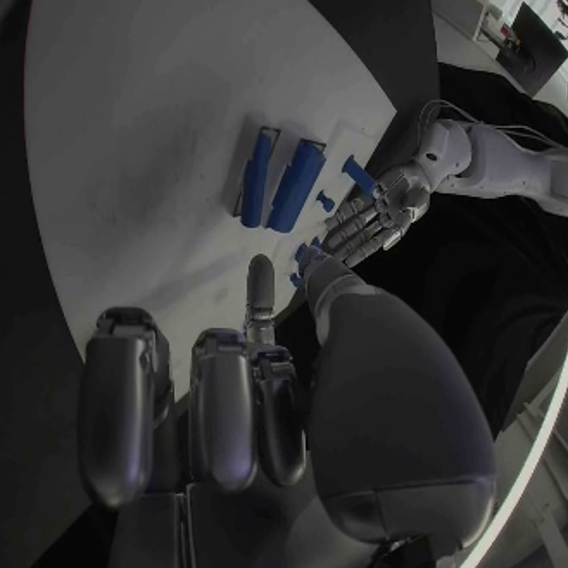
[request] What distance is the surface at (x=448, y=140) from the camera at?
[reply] It's roughly 11.5 inches from the lens.
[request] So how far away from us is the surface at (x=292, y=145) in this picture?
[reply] The camera is 7.6 inches from the surface at (x=292, y=145).
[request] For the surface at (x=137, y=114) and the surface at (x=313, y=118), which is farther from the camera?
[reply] I think the surface at (x=313, y=118).
